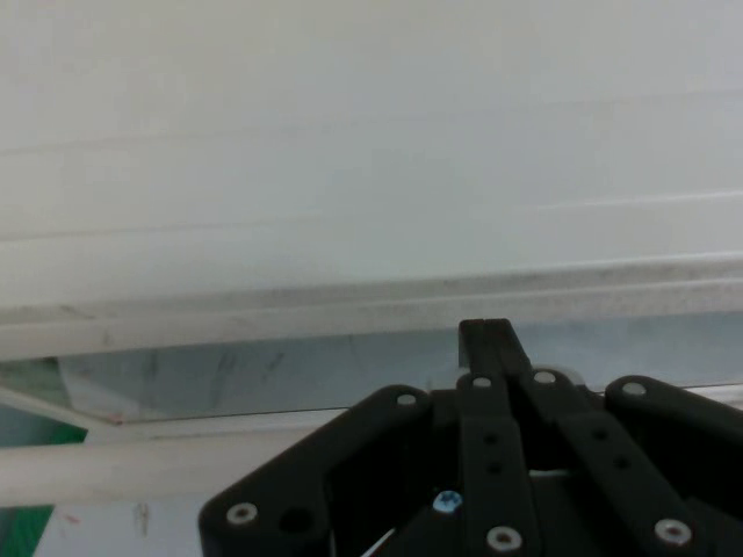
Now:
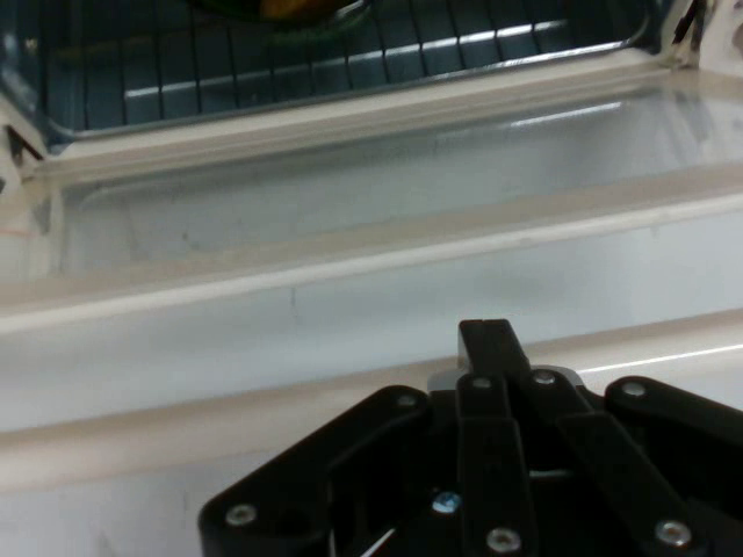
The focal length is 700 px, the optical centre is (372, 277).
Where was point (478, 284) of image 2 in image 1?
out of view
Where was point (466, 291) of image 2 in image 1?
out of view
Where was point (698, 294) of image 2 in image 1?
out of view
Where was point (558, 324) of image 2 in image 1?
out of view
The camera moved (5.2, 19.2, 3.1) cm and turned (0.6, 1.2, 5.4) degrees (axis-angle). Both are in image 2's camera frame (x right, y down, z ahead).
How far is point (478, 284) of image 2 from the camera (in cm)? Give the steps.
In image 1: out of view, so can't triangulate
Estimated depth ≈ 45.2 cm
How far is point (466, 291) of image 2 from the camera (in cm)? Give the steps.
In image 1: out of view, so can't triangulate
Estimated depth ≈ 45.1 cm
